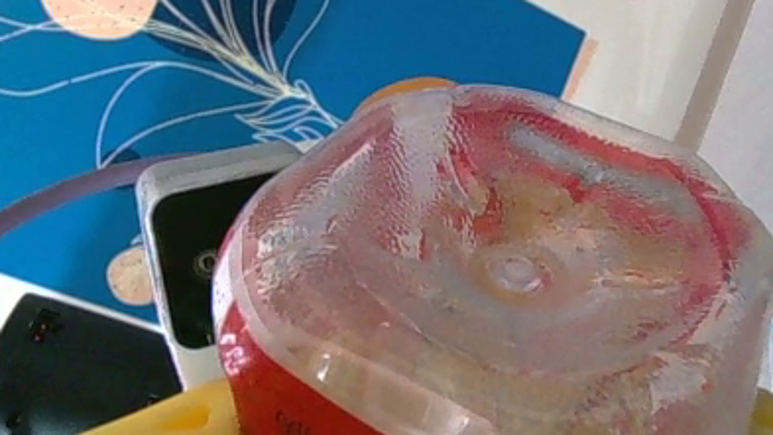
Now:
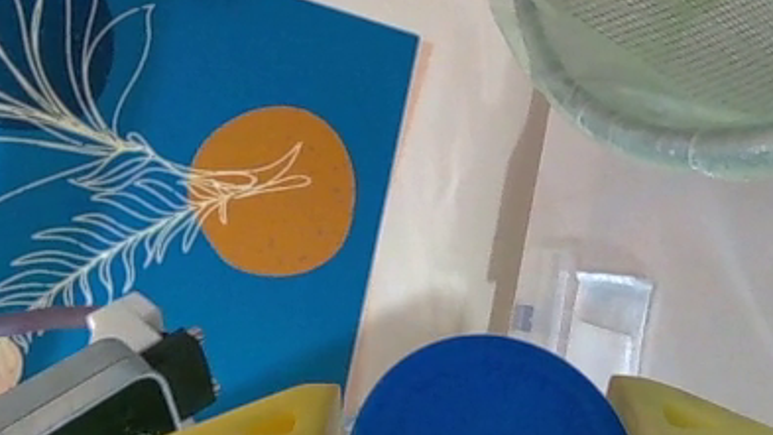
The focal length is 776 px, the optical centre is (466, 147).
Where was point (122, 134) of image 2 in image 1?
[291, 80]
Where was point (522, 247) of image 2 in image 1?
hidden
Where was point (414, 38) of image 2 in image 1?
[580, 33]
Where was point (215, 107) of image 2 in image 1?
[380, 69]
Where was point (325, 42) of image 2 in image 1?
[494, 23]
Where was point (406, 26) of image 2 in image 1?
[574, 20]
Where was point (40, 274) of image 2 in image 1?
hidden
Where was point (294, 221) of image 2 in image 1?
hidden
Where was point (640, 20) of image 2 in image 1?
out of view
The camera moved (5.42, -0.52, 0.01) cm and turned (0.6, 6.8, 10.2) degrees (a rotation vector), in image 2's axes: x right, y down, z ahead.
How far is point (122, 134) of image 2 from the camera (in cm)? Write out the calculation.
Same point in image 1: (291, 80)
Lens distortion: small
With the camera's turn undone = (291, 80) rotated by (-0.6, -6.8, -10.2) degrees = (183, 127)
Disparity in x = 183 - 122 = 61 px
Pixels from centre = 183 - 466 = -283 px
Depth = (focal length * move right - pixels from centre * move ahead) / disparity = (776 * 5.42 - (-283) * 0.01) / 61 = (4205.92 - (-2.83)) / 61 = 4208.75 / 61 = 69.0 cm
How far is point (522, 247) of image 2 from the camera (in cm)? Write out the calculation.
Same point in image 1: hidden, so can't triangulate
Depth by eye ≈ 78.7 cm
